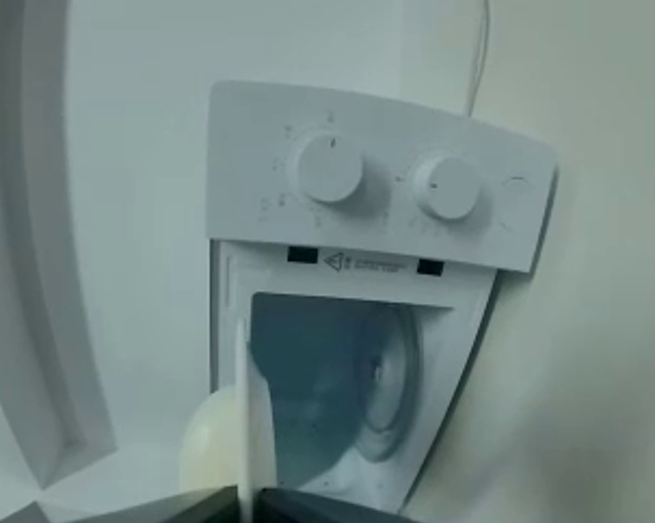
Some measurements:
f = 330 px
[INFO] far object the spot at (474, 271) vs the spot at (9, 392): spot at (9, 392)
[INFO] range the spot at (370, 264) to the spot at (279, 163) (centimetres): 11
[INFO] range delta the spot at (288, 349) minus the spot at (485, 161) (centimetres): 33
[INFO] the spot at (405, 234) z-depth (centimetres): 22
[INFO] the spot at (279, 163) observed depth (centimetres): 20
[INFO] the spot at (9, 392) to the spot at (485, 161) dist (centimetres): 83
[INFO] distance from camera to the spot at (370, 264) (centimetres): 26
